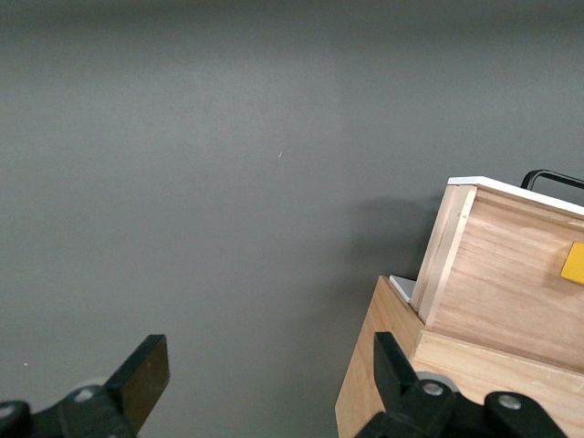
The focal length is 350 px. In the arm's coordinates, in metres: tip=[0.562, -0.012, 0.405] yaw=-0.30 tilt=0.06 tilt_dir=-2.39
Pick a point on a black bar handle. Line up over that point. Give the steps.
Black bar handle: pixel (527, 182)
Where the gripper would land: (295, 226)
Gap right in the image ≈ 0.284 m
Gap up in the image ≈ 0.070 m
Image right, in the arm's axes = (cos(yaw), sin(yaw)) = (cos(-0.30), sin(-0.30)) = (0.955, -0.296)
Image up, in the arm's axes = (-sin(yaw), cos(yaw)) = (0.296, 0.955)
Move = gap right * image right + gap up * image up = 0.284 * (0.955, -0.296) + 0.070 * (0.296, 0.955) = (0.292, -0.017) m
New position = tip + move = (0.562, -0.012) + (0.292, -0.017) = (0.854, -0.029) m
Length of the move = sqrt(0.292^2 + (-0.017)^2) = 0.292 m
Already lined up (within 0.02 m)? 0.292 >= 0.02, so no
